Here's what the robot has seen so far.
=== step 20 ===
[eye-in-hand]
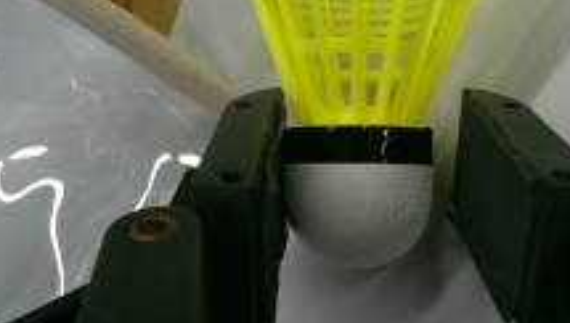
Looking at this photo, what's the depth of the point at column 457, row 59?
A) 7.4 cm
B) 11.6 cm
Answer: B)
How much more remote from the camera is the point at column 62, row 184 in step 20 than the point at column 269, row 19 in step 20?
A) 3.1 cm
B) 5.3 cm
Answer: B)
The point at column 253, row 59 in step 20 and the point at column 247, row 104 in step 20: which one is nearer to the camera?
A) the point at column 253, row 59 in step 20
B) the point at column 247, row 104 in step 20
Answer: B)
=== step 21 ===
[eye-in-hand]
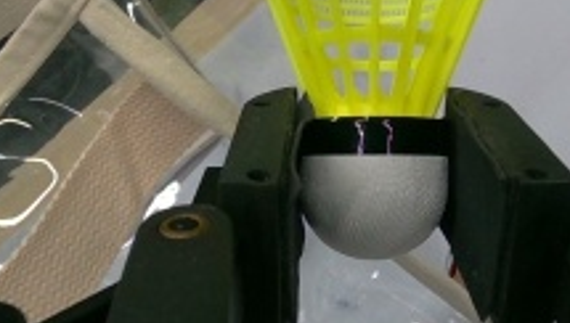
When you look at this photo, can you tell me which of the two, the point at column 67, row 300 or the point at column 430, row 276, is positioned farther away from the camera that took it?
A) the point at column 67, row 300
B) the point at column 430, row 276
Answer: B)
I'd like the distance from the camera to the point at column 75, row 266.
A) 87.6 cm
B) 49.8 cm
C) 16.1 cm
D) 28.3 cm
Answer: C)
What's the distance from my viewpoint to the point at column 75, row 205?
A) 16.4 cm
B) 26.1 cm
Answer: A)
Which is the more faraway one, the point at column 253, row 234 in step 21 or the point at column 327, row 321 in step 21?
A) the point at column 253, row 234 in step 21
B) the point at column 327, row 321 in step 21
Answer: B)
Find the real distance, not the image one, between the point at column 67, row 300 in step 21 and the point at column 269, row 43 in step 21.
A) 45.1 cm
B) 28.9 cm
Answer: B)
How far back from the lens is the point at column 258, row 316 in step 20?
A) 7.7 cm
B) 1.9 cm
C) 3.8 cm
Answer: A)
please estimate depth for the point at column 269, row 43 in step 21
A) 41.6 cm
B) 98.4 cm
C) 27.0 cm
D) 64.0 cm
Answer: A)
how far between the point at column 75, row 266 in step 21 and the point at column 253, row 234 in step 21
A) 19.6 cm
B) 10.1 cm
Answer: B)
